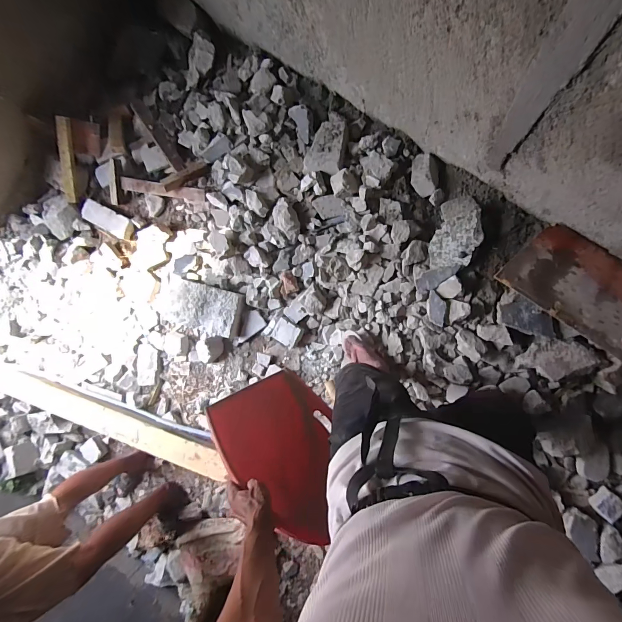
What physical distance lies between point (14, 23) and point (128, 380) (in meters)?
1.546

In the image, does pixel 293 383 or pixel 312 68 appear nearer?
pixel 293 383

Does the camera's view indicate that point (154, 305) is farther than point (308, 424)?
Yes

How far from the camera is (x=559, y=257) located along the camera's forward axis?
116.6 centimetres

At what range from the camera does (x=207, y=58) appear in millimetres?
1522

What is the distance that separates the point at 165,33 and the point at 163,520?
7.044ft

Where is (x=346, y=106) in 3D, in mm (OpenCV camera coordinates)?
(157, -872, 1419)

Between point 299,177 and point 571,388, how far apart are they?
1.365 m

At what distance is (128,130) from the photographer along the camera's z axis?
5.364 feet

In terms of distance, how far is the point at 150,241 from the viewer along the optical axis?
5.357ft

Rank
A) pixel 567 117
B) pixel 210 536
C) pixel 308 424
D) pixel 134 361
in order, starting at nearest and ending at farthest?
pixel 567 117 < pixel 308 424 < pixel 210 536 < pixel 134 361

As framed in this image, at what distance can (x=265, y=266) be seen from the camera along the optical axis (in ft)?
4.830

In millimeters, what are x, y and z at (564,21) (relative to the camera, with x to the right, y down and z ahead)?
(465, -530, 586)

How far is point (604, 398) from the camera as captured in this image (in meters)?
1.194

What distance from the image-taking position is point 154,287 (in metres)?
1.637

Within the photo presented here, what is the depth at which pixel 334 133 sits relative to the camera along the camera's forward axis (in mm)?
1366

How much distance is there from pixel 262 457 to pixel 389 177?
1122 millimetres

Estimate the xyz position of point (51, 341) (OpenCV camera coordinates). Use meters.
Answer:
(-1.219, 0.142, 1.684)

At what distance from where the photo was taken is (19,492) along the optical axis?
65.20 inches

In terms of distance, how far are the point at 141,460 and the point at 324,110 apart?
1757 millimetres

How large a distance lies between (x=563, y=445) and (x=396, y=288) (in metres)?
0.808

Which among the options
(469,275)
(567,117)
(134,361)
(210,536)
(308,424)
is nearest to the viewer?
(567,117)

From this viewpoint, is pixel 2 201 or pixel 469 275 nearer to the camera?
pixel 469 275
